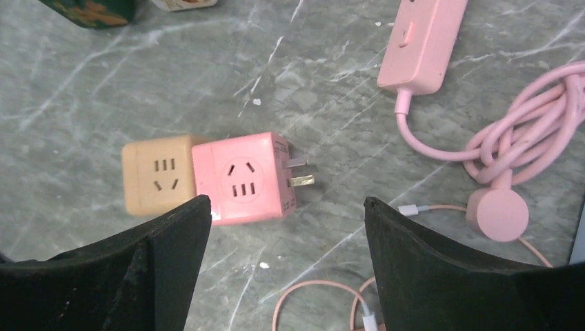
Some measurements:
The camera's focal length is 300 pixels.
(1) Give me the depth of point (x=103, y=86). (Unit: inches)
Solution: Around 11.3 inches.
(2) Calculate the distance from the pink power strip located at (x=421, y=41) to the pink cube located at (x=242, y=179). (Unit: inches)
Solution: approx 6.0 inches
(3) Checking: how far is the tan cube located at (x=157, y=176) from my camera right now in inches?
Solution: Estimated at 8.4 inches.
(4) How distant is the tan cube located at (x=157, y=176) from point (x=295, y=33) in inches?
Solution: Around 6.5 inches, point to point.
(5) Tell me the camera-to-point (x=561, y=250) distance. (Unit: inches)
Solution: I'd say 8.9 inches.
